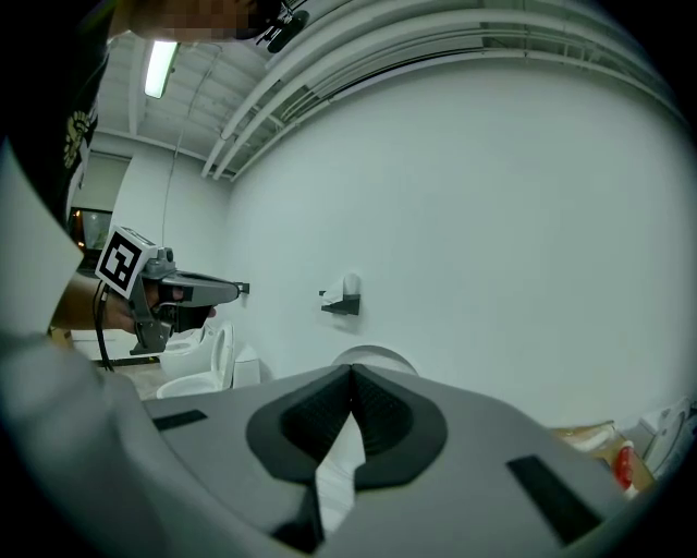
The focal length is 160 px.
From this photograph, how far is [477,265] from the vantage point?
493 millimetres

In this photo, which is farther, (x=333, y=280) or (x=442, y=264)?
(x=333, y=280)

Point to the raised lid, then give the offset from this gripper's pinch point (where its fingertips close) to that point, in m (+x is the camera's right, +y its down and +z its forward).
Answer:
(375, 354), offset (0.084, 0.174, 0.387)

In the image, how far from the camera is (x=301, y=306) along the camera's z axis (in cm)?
96.4

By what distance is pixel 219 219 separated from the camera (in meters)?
1.974

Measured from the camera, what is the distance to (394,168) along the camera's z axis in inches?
26.58

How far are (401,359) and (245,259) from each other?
1631 millimetres

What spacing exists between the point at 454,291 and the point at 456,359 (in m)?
0.251

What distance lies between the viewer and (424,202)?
603 millimetres

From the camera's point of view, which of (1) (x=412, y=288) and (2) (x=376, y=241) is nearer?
(1) (x=412, y=288)

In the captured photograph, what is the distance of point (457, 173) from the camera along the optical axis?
52.3 cm

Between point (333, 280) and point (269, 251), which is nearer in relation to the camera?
point (333, 280)

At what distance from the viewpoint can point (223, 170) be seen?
1.796 metres

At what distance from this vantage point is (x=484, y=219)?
47.8cm

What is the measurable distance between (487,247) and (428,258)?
219 millimetres

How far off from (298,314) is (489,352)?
96.3 cm

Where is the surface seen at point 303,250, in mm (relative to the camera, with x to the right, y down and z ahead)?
(-293, -203, 977)

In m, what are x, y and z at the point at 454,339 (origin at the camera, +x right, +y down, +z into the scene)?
(0.377, 0.205, 0.523)
